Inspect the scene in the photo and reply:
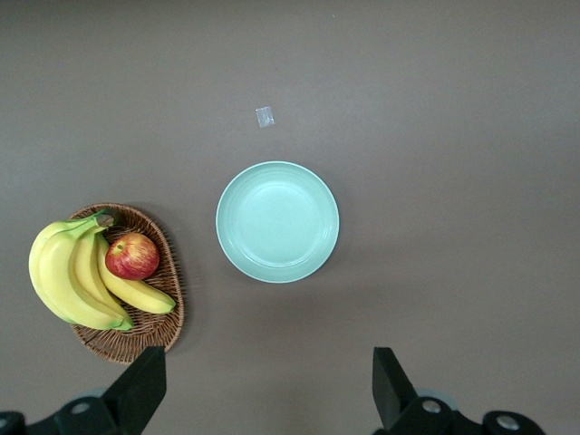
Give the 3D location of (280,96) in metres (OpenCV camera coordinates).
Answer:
(-0.020, -0.200, 0.560)

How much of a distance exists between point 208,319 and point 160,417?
0.220m

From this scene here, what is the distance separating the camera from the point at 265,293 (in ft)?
1.992

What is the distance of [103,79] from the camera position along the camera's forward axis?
57.2 cm

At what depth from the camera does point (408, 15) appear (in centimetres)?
53.3

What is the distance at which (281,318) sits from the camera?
61.2cm

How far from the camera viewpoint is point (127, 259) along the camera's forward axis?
21.42 inches

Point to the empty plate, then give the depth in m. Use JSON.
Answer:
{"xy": [276, 221], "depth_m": 0.583}

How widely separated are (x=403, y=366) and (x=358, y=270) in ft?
0.625

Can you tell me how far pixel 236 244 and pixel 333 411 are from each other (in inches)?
13.84

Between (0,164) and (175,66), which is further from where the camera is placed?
(0,164)

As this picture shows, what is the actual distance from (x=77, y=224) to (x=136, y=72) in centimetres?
26.0

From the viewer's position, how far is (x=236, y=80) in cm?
56.1

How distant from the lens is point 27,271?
627 millimetres

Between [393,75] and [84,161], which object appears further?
[84,161]

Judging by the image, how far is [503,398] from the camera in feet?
1.985

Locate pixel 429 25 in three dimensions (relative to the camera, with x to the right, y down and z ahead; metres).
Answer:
(0.209, -0.299, 0.533)
